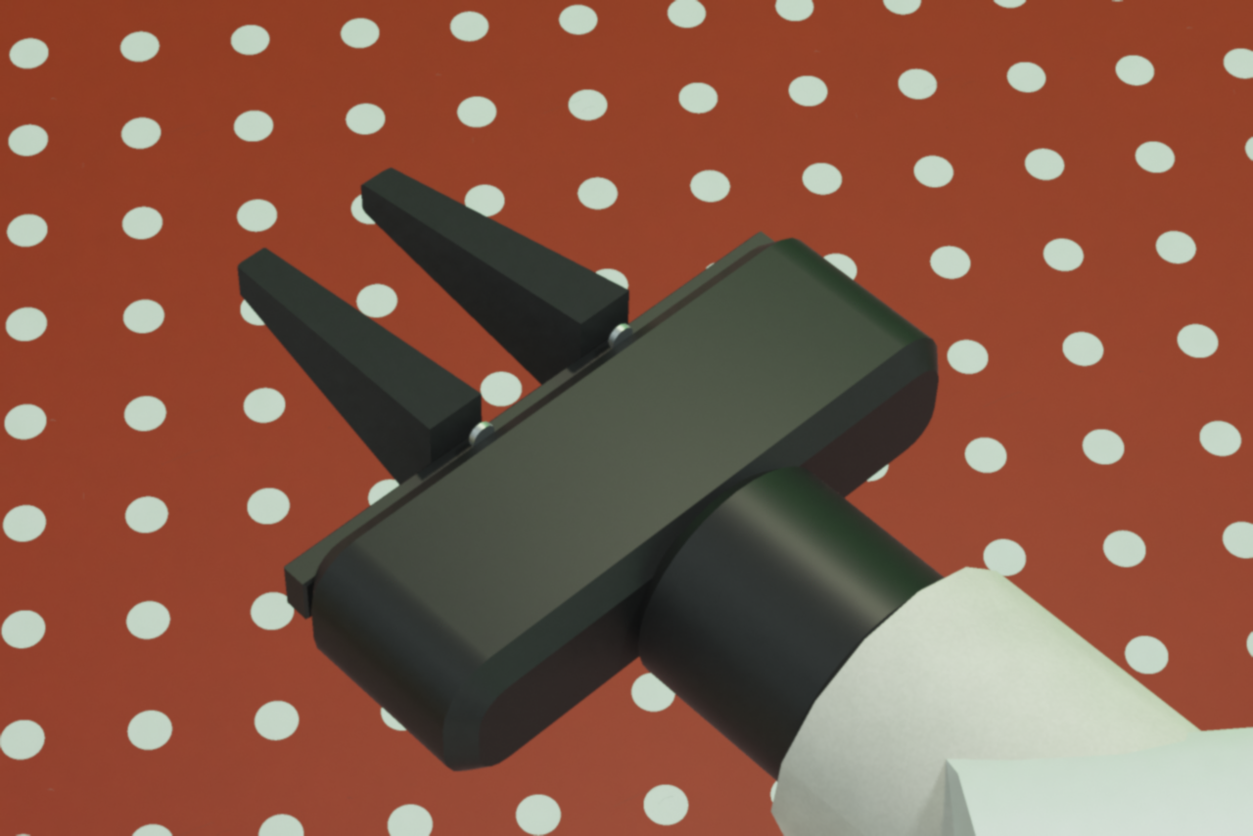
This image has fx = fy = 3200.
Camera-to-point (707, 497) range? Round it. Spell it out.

Fifty-five centimetres.

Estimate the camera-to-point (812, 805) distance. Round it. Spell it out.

Fifty-two centimetres.

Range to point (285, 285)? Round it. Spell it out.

Fifty-nine centimetres.

